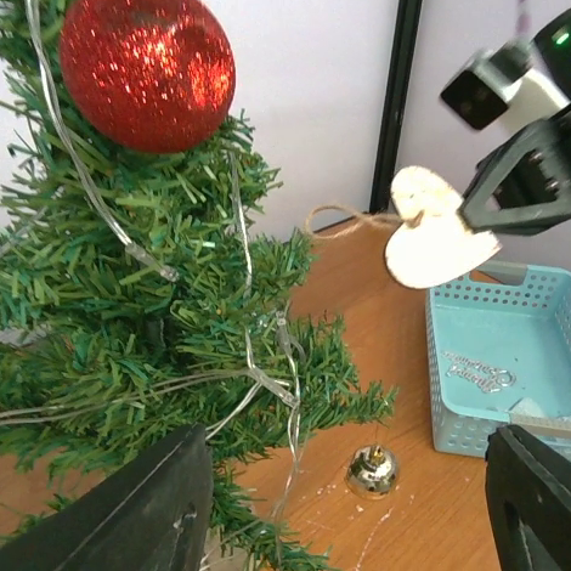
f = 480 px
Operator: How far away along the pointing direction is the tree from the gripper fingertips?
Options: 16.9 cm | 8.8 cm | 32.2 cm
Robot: 8.8 cm
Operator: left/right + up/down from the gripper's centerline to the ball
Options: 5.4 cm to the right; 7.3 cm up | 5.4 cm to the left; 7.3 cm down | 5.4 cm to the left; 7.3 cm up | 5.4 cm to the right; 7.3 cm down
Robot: 5.4 cm to the left; 7.3 cm up
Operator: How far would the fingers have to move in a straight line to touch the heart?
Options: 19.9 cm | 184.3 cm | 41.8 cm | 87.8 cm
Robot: 19.9 cm
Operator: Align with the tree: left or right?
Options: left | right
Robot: left
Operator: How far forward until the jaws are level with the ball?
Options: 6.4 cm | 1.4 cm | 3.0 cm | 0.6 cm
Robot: 6.4 cm
